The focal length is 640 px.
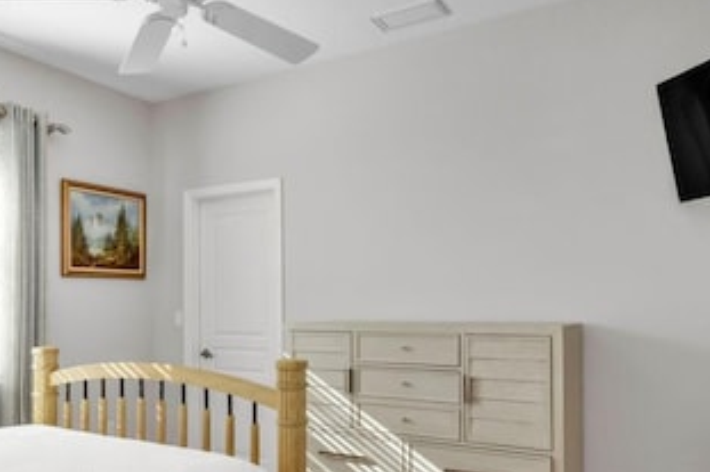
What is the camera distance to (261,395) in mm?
2457

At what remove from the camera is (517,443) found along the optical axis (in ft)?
9.43

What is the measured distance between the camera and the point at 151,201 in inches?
181

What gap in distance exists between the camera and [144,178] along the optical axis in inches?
181

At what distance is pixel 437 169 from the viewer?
3.66m

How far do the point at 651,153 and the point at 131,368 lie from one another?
2.59 meters

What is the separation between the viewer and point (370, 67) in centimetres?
392

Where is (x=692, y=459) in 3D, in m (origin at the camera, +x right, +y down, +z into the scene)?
(1.50, 1.02, 2.96)

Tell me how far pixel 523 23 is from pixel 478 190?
0.86 metres

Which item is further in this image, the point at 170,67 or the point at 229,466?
the point at 170,67

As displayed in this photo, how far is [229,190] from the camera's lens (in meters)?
4.31

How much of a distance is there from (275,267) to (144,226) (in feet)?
3.65

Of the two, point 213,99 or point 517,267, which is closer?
point 517,267

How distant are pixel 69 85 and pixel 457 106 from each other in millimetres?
2416

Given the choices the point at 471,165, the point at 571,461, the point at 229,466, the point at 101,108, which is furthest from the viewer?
the point at 101,108

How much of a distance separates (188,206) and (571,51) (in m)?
2.57

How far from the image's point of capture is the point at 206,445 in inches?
97.5

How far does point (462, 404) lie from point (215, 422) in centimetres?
189

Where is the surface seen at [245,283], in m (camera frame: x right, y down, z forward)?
(-0.76, 0.34, 4.28)

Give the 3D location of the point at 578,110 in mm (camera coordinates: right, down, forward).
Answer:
(1064, -587, 3361)

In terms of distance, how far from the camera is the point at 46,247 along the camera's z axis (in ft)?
12.2

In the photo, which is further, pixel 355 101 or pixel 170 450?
pixel 355 101

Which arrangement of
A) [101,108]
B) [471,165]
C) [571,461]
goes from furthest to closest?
[101,108], [471,165], [571,461]
